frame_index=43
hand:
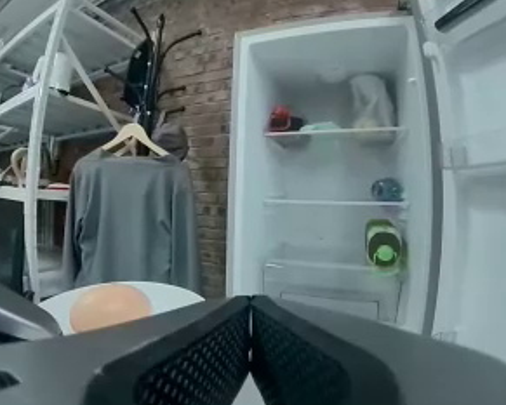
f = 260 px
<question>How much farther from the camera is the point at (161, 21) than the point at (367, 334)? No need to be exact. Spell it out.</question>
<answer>Seven hundred ninety-seven millimetres</answer>
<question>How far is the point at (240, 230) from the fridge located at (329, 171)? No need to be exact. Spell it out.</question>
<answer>Four hundred ninety-three millimetres</answer>
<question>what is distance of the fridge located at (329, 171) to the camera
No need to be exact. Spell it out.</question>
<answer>Nine hundred sixty-five millimetres</answer>
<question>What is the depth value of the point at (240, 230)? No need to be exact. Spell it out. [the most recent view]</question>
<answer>Six hundred thirty-eight millimetres</answer>
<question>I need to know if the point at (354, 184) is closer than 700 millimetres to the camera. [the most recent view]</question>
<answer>No</answer>
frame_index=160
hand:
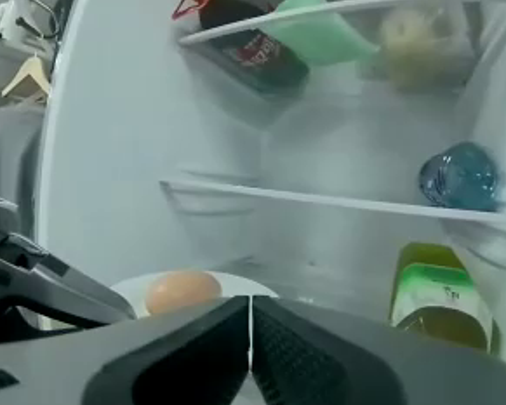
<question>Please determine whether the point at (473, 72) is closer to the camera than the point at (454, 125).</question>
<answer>Yes</answer>
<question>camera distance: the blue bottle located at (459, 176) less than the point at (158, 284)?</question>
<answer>No</answer>
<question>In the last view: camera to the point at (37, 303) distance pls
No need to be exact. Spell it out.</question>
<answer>One hundred twenty-five millimetres</answer>
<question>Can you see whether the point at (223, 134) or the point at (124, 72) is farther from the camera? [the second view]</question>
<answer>The point at (223, 134)</answer>
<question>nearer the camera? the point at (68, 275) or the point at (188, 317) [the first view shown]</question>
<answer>The point at (188, 317)</answer>
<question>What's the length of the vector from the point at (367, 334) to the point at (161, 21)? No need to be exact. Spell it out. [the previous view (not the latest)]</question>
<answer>One thousand one hundred seventy-five millimetres</answer>
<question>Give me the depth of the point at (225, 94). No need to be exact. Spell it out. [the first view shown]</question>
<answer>One thousand two hundred seventy-seven millimetres</answer>
